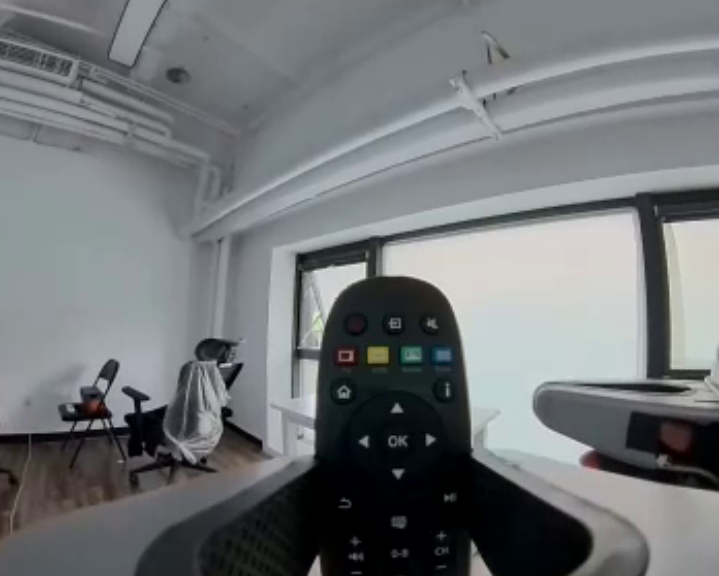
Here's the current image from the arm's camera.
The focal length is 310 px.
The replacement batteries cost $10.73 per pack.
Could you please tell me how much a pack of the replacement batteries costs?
$10.73 per pack
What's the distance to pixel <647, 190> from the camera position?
approx. 1.07 meters
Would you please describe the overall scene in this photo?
A dark remote control is held upright between the gripper's jaws in a bright room with white walls and exposed white pipes near the ceiling. Behind it are large dark-framed windows, and on the left a folding chair and a plastic-covered office chair stand on a wood-look floor. Another grey device can be partly seen on the right.
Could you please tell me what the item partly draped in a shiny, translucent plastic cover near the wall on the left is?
An office chair
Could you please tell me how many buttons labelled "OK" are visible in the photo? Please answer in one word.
One
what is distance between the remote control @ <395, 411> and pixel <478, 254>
approx. 1.83 meters
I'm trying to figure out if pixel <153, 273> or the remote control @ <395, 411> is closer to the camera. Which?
the remote control @ <395, 411>
